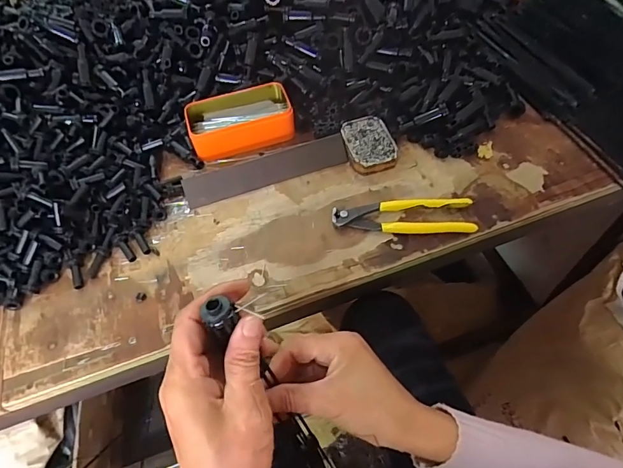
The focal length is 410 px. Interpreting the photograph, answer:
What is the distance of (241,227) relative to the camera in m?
0.514

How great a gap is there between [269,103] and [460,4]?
36.3 cm

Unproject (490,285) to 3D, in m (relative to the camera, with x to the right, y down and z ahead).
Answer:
(0.448, 0.130, 1.034)

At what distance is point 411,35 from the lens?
656 millimetres

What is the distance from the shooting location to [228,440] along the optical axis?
234 mm

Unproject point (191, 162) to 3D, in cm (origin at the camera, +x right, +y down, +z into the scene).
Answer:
(-16.4, -9.7, 56.6)

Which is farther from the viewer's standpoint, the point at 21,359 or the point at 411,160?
the point at 411,160

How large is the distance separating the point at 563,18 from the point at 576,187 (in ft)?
0.971

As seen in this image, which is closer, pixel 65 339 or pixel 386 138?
pixel 65 339

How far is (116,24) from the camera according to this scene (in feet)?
2.100

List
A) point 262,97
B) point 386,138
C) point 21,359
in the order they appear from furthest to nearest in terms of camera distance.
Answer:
point 262,97
point 386,138
point 21,359

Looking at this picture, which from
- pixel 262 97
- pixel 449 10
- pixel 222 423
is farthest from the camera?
pixel 449 10

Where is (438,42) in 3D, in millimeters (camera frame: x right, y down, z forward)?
(198, -298, 646)

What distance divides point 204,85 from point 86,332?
1.213 ft

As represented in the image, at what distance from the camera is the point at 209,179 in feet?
1.745

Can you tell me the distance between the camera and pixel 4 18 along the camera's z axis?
0.663m

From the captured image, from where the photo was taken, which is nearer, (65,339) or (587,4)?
(65,339)

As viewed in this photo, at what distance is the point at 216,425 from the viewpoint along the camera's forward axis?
235 mm

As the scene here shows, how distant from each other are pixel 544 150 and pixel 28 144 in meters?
0.657

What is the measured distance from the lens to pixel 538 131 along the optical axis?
558 millimetres

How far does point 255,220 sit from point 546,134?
404 millimetres

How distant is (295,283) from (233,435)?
23.8 cm

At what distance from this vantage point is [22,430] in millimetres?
801
